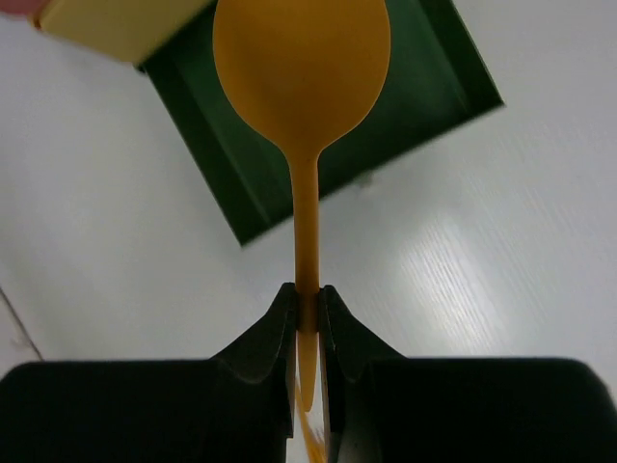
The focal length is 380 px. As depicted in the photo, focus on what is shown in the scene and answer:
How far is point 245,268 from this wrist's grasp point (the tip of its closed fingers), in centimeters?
18.4

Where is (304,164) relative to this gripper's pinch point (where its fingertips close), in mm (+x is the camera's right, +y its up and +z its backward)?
(-1, 43, 37)

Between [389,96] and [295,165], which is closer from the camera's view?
[295,165]

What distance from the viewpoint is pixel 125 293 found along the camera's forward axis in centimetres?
35.3

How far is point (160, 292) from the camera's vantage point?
345 mm

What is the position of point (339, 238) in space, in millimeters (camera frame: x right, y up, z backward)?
(19, -2, -302)

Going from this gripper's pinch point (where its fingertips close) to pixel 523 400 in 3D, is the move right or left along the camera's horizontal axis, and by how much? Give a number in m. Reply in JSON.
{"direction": "right", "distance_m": 0.020}

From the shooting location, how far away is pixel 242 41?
0.313 feet

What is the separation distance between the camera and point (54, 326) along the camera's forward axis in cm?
37.7

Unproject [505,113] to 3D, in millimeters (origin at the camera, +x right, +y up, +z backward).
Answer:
(133, 86, -263)

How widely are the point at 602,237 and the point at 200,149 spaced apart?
291mm

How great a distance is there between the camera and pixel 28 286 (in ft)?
1.231

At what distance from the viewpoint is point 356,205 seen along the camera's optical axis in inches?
11.63

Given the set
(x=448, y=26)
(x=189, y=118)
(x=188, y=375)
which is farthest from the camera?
(x=189, y=118)

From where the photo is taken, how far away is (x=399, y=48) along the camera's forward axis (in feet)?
0.887

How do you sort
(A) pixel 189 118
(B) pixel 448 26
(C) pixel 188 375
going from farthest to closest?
1. (A) pixel 189 118
2. (B) pixel 448 26
3. (C) pixel 188 375

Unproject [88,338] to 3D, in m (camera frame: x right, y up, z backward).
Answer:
(-0.224, -0.100, -0.371)

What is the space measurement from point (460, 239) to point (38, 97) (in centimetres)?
38.4

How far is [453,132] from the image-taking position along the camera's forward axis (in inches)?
10.71

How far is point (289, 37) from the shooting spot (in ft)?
0.302

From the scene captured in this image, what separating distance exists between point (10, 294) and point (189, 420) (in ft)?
1.511

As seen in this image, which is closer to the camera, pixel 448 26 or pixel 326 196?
pixel 448 26

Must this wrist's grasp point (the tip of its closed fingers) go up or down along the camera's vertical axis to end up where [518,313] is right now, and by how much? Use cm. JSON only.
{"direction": "down", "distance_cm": 3.7}

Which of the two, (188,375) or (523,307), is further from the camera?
(523,307)

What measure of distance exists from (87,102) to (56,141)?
0.160 feet

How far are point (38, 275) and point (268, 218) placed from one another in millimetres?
249

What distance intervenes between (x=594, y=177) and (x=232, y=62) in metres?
0.268
